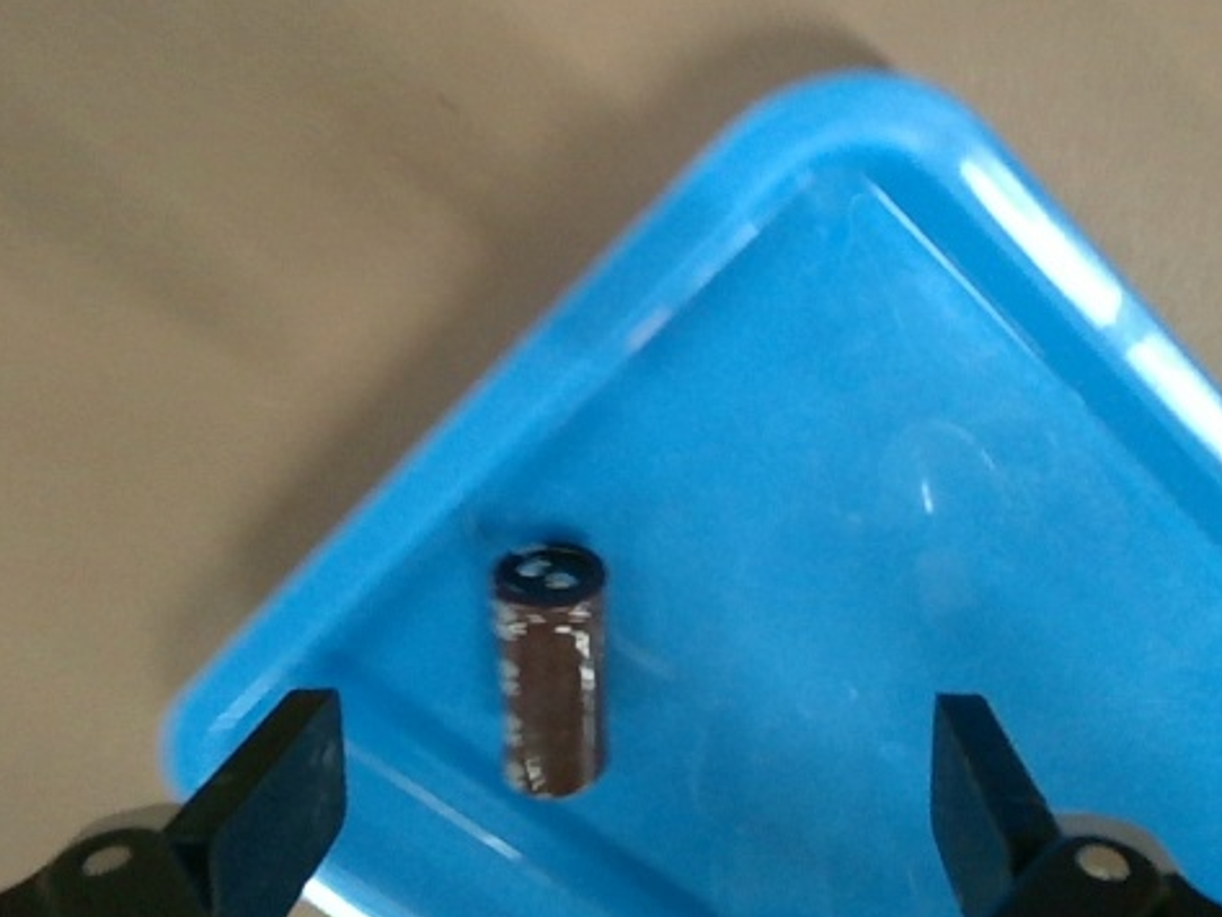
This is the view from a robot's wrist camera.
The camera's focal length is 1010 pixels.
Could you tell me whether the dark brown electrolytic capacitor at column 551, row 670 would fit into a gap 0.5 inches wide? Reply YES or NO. NO.
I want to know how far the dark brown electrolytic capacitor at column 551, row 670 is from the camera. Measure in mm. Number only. 247
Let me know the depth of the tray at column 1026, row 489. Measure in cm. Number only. 26.0
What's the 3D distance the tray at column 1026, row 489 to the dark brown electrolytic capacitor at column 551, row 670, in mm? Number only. 130
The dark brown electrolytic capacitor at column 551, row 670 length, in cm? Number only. 6.7
